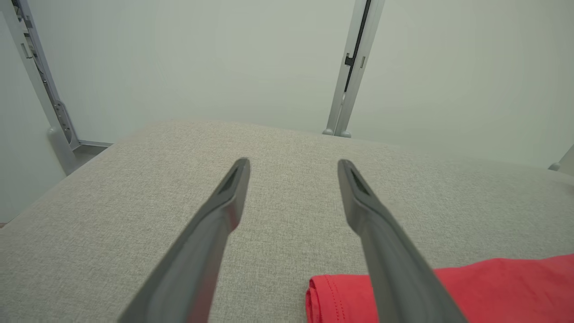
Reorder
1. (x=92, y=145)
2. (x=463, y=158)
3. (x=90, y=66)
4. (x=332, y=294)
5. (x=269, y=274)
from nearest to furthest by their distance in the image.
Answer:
1. (x=332, y=294)
2. (x=269, y=274)
3. (x=463, y=158)
4. (x=90, y=66)
5. (x=92, y=145)

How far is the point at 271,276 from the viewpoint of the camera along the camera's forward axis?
0.205 metres

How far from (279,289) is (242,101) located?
667 millimetres

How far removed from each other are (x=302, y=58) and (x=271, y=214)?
1.895 feet

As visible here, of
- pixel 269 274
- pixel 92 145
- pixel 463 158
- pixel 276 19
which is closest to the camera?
pixel 269 274

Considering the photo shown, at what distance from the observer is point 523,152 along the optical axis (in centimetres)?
83.5

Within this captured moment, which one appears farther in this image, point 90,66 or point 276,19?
point 90,66

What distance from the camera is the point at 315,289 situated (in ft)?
0.601

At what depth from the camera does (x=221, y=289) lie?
19.1cm

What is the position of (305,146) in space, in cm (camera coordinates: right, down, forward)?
(3.6, -1.4, 41.2)

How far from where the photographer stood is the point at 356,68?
0.703m

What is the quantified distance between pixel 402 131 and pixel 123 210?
2.792 feet

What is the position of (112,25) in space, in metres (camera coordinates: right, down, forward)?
(-0.537, -0.396, 0.647)

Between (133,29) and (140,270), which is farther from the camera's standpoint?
(133,29)

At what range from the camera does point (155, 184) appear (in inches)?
11.35

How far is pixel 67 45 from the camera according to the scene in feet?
2.211

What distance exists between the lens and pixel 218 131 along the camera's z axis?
0.432m

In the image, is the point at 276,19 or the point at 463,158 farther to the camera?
the point at 276,19

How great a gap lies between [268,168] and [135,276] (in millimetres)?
202

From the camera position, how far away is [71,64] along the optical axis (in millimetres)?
705

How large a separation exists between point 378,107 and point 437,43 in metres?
0.249

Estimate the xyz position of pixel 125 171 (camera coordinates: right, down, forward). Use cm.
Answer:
(-23.2, 2.5, 30.8)

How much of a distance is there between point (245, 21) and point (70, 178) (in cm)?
58.0
